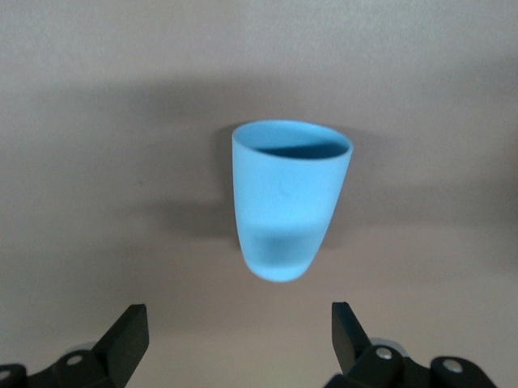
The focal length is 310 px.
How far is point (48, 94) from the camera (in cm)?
25.0
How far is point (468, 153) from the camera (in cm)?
24.8
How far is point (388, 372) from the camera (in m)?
0.10
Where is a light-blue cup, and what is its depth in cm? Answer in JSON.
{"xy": [290, 165], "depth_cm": 18.9}
